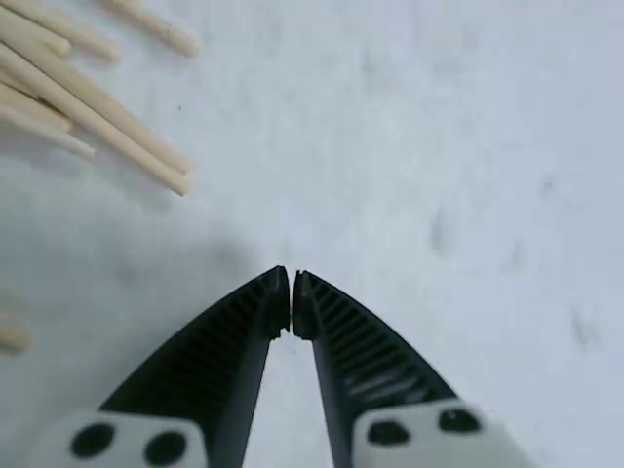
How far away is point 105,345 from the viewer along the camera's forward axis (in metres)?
0.141

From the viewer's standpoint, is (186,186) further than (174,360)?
Yes

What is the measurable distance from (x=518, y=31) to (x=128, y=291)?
20.3 centimetres

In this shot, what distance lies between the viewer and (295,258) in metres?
0.163

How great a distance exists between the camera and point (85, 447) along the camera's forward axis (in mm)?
75

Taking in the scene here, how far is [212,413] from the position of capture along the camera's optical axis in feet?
0.281

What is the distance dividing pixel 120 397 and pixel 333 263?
0.094m

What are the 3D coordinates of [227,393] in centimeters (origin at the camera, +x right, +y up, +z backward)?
(-1.9, -3.3, -9.1)

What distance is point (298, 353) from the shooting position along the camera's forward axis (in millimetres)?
161

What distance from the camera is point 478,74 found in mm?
201

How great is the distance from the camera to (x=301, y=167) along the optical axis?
0.549 ft

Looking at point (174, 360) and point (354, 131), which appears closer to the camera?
point (174, 360)

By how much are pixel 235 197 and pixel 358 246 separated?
0.051 meters

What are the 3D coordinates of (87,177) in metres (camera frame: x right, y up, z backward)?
(-0.076, 0.018, -0.144)

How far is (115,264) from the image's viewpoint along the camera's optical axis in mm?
144

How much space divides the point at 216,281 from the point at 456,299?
0.099m

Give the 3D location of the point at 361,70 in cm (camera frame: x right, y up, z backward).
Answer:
(1.6, 6.7, -18.0)

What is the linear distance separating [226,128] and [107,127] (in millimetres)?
39

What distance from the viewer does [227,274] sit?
0.155 m

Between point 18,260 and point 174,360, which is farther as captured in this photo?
point 18,260

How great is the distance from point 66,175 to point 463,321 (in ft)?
0.520
